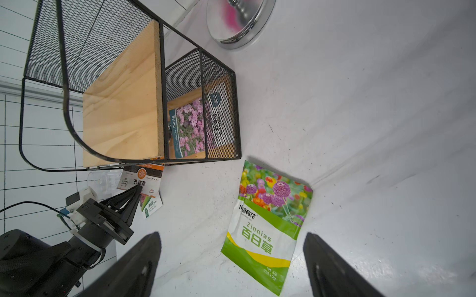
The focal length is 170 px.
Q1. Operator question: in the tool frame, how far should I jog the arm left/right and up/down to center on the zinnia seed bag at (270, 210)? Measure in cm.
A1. It's 6.0 cm to the right and 12.1 cm down in the gripper's frame.

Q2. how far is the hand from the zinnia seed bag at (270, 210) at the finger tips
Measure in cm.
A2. About 19.6 cm from the zinnia seed bag.

